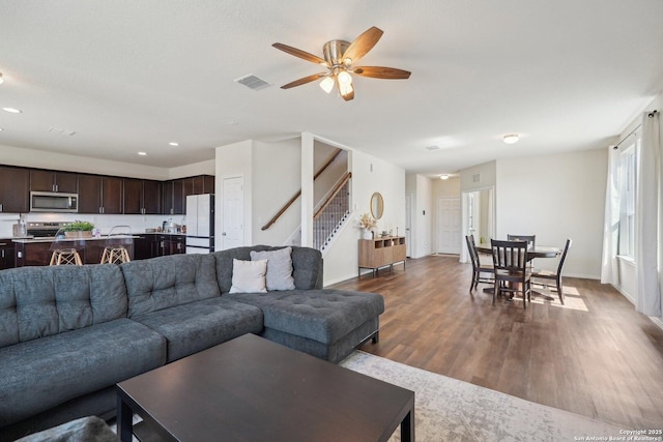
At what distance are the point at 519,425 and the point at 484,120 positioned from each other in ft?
12.7

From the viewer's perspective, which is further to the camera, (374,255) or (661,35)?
(374,255)

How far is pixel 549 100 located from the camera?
365 cm

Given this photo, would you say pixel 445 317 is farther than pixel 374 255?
No

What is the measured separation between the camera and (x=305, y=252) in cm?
351

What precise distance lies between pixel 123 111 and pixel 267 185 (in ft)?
8.28

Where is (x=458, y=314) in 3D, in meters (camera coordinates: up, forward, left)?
(-1.21, 3.91, -1.65)

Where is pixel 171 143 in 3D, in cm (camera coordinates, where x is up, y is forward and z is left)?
(149, 576, 306)

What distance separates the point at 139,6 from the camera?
6.63 ft

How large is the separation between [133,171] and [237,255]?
20.8 ft

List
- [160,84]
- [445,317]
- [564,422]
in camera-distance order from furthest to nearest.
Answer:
[445,317] → [160,84] → [564,422]

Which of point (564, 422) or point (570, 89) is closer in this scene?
point (564, 422)

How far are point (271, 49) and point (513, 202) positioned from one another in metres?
6.65

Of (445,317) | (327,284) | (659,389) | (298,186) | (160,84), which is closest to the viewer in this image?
(659,389)

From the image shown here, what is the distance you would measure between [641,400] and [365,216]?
4.87m

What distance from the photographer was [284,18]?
2.14 m

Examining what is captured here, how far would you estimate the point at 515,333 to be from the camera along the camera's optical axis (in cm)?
323

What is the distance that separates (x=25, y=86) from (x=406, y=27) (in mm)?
3995

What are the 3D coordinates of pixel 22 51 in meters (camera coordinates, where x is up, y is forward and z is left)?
(1.44, 2.56, 2.63)

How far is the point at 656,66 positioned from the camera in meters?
2.85

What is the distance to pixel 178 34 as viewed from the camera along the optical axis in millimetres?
2326

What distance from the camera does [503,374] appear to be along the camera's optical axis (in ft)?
7.88

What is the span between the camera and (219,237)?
20.1 feet
